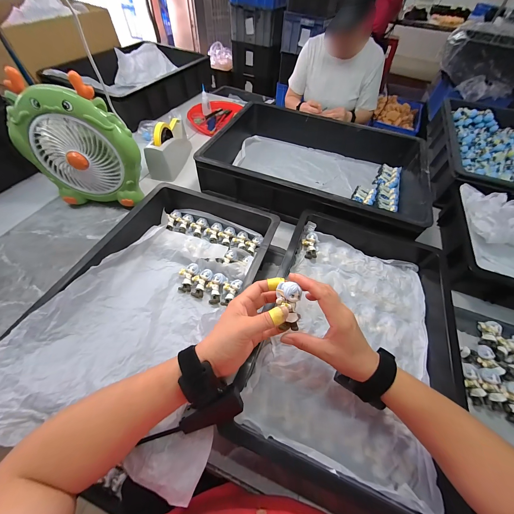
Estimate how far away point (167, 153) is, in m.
0.676
